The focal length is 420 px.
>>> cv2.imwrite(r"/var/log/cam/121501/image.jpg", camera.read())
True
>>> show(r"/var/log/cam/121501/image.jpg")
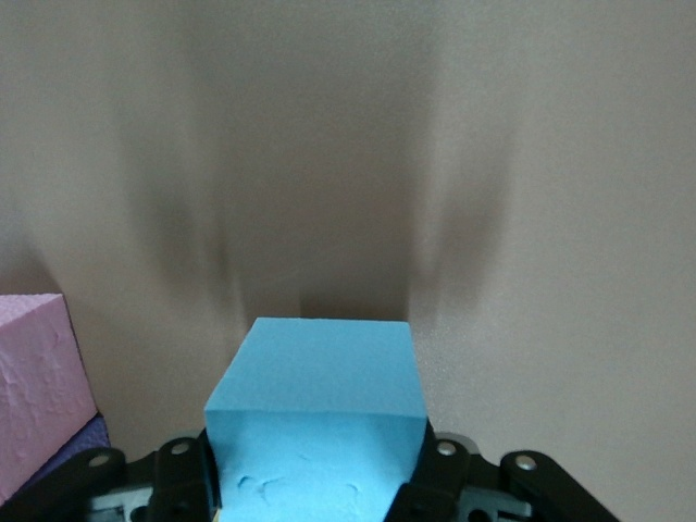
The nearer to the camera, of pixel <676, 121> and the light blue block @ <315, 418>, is the light blue block @ <315, 418>.
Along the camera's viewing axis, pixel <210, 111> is 15.3 cm out.
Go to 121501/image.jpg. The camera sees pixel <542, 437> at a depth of 18.6 cm.
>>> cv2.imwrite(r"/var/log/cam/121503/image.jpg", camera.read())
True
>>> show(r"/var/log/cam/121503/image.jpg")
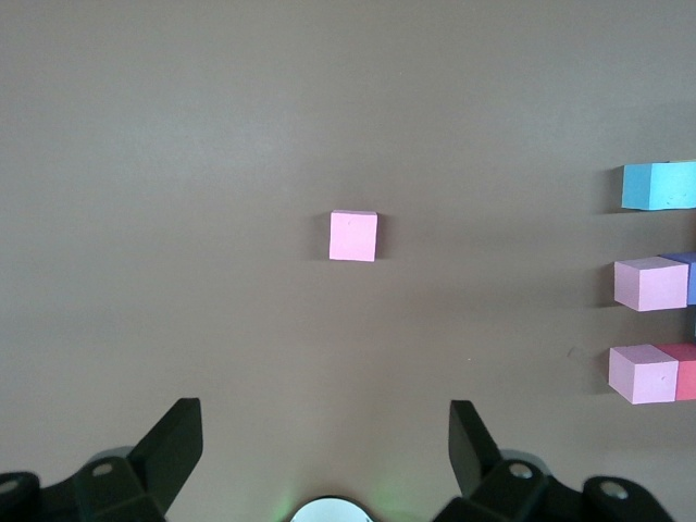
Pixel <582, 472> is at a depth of 68.5 cm.
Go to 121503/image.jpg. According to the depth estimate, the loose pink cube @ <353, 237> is 55.7 cm from the camera.
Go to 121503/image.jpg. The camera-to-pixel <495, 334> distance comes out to 64.1 cm.
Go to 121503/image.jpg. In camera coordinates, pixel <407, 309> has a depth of 63.6 cm.
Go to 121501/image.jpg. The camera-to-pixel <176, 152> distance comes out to 15.9 cm.
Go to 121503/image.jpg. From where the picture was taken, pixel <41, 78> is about 58.3 cm away.
